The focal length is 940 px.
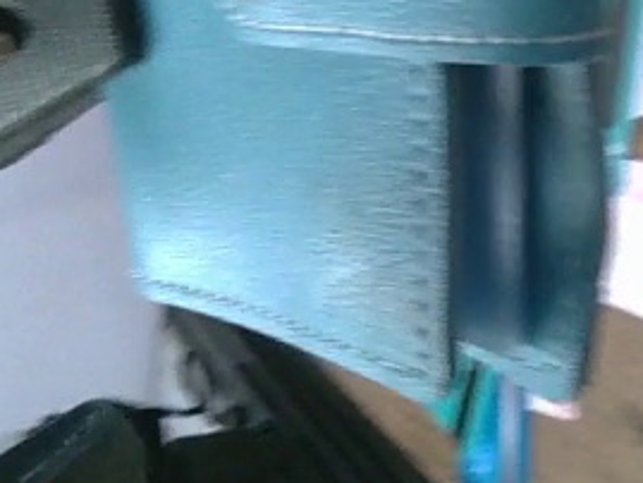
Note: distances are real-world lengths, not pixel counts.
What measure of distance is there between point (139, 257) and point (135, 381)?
30.41 inches

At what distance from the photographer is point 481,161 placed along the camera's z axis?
0.108m

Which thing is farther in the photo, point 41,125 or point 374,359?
point 41,125

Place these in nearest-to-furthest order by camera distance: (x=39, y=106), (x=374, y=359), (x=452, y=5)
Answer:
(x=452, y=5) → (x=374, y=359) → (x=39, y=106)

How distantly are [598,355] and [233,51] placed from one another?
0.840 ft

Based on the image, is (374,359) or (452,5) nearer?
(452,5)

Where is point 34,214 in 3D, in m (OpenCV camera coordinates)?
(-0.233, -0.025, 0.816)

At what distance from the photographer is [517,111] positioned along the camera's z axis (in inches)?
4.12

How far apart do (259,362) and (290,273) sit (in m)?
0.529

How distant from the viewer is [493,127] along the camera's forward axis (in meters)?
0.106

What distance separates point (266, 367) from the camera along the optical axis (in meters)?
0.642

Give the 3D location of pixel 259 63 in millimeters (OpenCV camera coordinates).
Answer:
(-8, -23, 123)

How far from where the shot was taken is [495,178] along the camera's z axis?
10.7 centimetres

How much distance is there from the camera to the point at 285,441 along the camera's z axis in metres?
0.597

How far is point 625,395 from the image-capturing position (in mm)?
333

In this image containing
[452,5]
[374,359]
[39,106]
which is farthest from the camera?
[39,106]

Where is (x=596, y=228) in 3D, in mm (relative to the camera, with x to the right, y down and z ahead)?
(32, -1, 106)

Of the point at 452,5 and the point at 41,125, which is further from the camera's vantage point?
the point at 41,125

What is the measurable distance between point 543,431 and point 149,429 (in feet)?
0.897

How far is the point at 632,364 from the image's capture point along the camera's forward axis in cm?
32.8

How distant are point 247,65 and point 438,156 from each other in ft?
0.107

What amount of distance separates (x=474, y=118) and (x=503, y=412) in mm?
313

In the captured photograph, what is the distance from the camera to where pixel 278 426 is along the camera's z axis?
0.610 m
